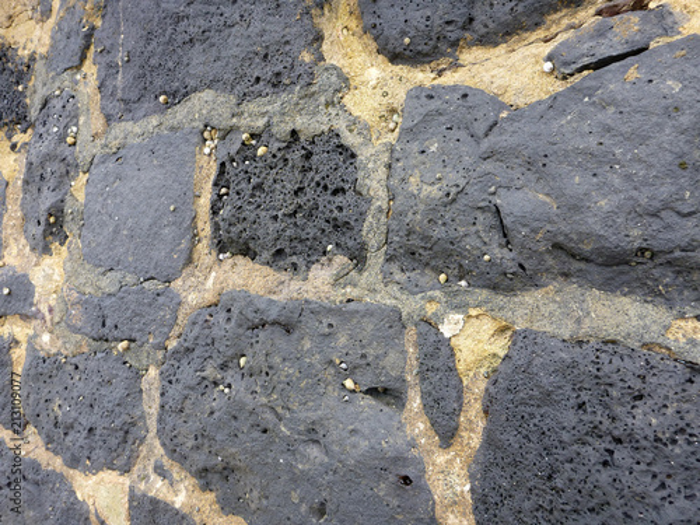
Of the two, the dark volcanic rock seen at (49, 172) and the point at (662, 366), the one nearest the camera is the point at (662, 366).
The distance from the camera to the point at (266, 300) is 89 cm.
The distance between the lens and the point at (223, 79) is 95 cm.
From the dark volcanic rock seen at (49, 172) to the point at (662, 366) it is 81 cm.
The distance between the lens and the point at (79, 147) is 109 cm.
